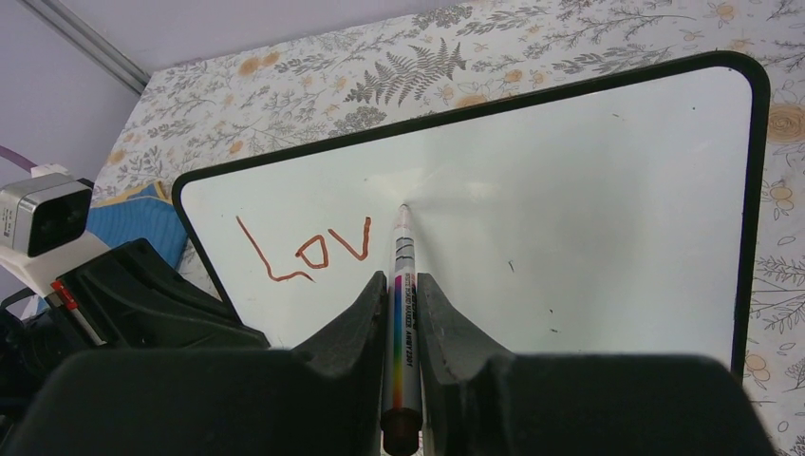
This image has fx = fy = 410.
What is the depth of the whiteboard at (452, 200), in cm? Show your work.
Actual span ~ 30.1 cm
Opposite edges: (175, 189), (756, 213)
Span in pixels = sqrt((756 - 175)**2 + (213 - 189)**2) = 581 px
Distance = focal length * actual span / span in pixels = 410 * 30.1 / 581 = 21.2 cm
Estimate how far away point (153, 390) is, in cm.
3.2
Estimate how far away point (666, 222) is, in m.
0.20
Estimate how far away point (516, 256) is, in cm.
22.2
